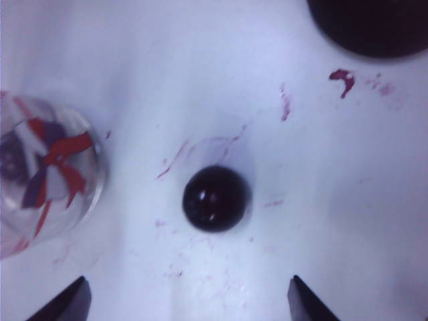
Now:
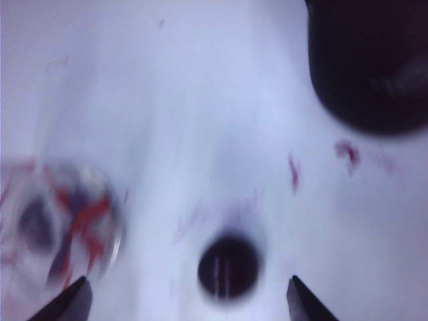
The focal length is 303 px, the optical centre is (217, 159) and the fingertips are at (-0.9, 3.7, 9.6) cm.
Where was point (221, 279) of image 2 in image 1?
[207, 210]
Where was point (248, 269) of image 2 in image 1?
[236, 199]
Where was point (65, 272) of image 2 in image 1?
[41, 207]
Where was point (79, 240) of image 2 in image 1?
[56, 175]
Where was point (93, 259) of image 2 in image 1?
[72, 197]
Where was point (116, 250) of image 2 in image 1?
[99, 193]
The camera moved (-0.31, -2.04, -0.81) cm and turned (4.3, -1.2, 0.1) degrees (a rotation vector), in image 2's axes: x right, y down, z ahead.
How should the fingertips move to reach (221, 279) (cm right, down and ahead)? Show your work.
Match in image 1: (207, 210)
Lens distortion: small
With the camera's turn undone = (207, 210) rotated by (-4.3, 1.2, -0.1) degrees = (213, 234)
Disparity in y = 234 - 279 = -45 px
Pixels from centre = 234 - 159 = 75 px
Depth = (focal length × move down - pixels from centre × move ahead) / disparity = (303 × (-2.04) - 75 × (-0.81)) / (-45) = (-618.12 - (-60.75)) / (-45) = -557.37 / (-45) = 12.4 cm
Right of the camera = (x - centre x) × depth / focal length = (221 - 217) × 12.4 / 303 = 0.2 cm
Down from the camera = (y - centre y) × depth / focal length = (279 - 159) × 12.4 / 303 = 4.9 cm
Offset = (right, down, depth) - fingertips = (0.2, 4.9, 12.4) - (-0.9, 3.7, 9.6) = (1.1, 1.2, 2.8) cm
Between the fingers? no
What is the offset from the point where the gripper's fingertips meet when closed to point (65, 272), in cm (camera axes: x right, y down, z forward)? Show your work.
Match in image 1: (41, 207)
Lens distortion: small
With the camera's turn undone = (41, 207) rotated by (-4.3, 1.2, -0.1) degrees = (47, 230)
Disparity in y = 230 - 272 = -42 px
Pixels from centre = 230 - 159 = 71 px
Depth = (focal length × move down - pixels from centre × move ahead) / disparity = (303 × (-2.04) - 71 × (-0.81)) / (-42) = (-618.12 - (-57.51)) / (-42) = -560.61 / (-42) = 13.3 cm
Right of the camera = (x - centre x) × depth / focal length = (65 - 217) × 13.3 / 303 = -6.7 cm
Down from the camera = (y - centre y) × depth / focal length = (272 - 159) × 13.3 / 303 = 5.0 cm
Offset = (right, down, depth) - fingertips = (-6.7, 5.0, 13.3) - (-0.9, 3.7, 9.6) = (-5.8, 1.3, 3.7) cm
Between the fingers? no
